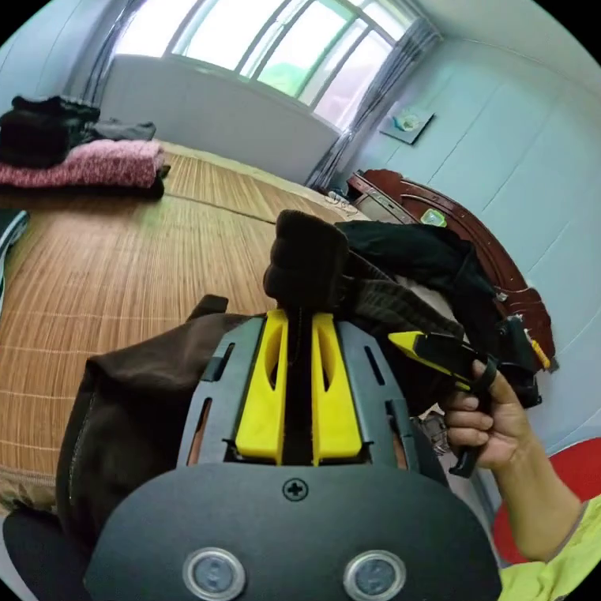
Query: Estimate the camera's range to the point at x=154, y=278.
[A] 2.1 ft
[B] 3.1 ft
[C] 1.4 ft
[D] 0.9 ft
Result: C
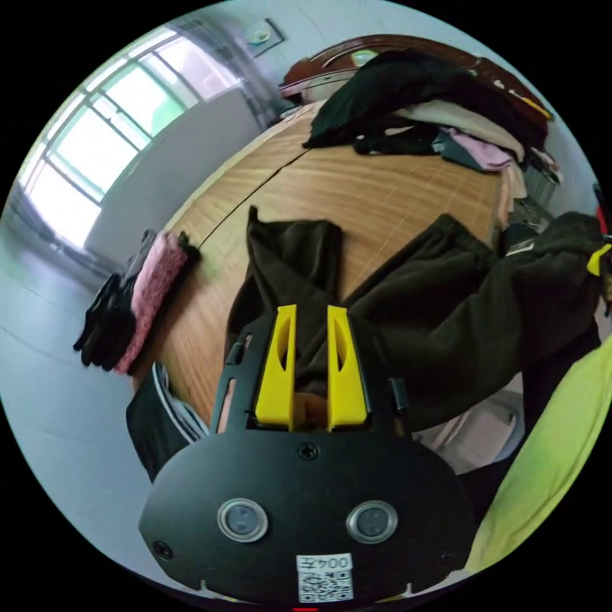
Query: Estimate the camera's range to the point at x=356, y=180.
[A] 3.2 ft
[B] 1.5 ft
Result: B
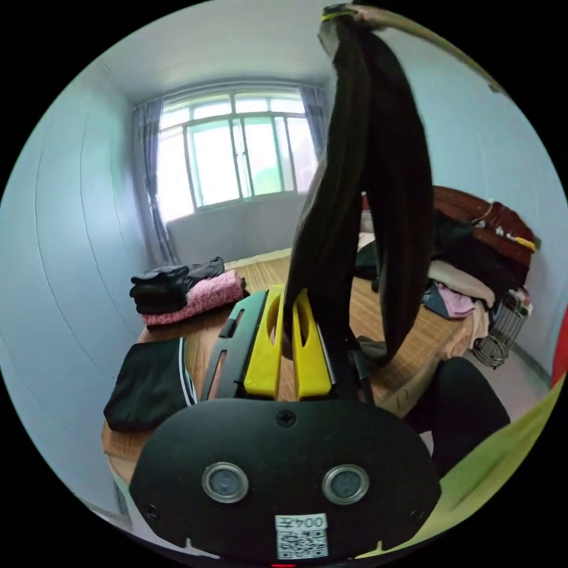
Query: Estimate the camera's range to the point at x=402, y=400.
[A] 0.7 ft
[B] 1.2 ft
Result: B
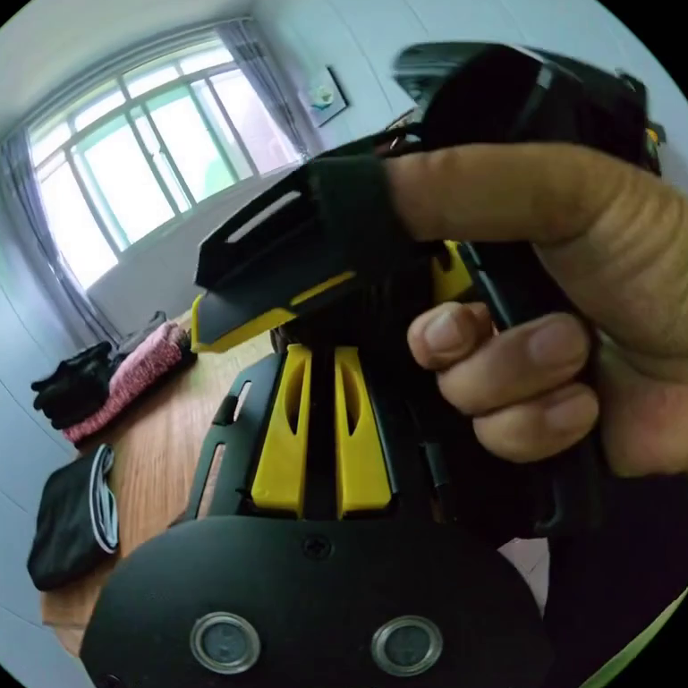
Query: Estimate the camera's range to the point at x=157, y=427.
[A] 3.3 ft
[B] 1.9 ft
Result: B
